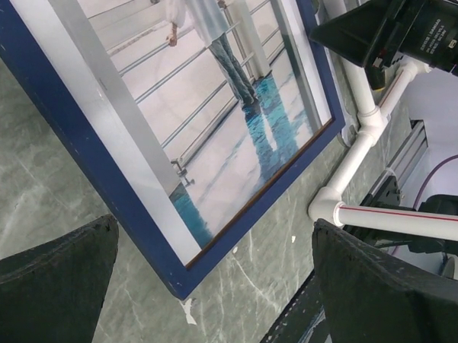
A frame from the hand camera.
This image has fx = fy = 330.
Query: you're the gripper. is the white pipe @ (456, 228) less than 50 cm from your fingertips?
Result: yes
